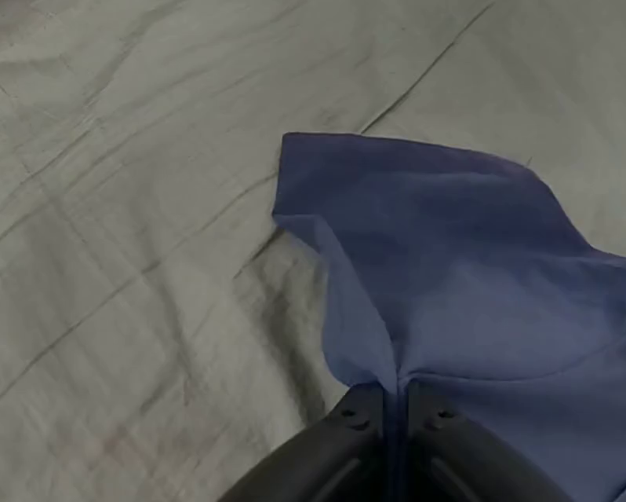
### Which one's further back, point (63, 7) or point (580, 29)?
Point (580, 29).

### Which one's further back, point (562, 188) or point (197, 331)?
Point (562, 188).

### Which one's further back, point (55, 261) or point (415, 181)?
Point (415, 181).

### I'm wondering how far point (197, 331) is from point (562, 188). Use mm.
About 239 mm.

### How far does the camera sit from point (220, 204) (mm)?
About 228 mm.

### How far is point (55, 261) to point (63, 7) (mm)?
About 211 mm.

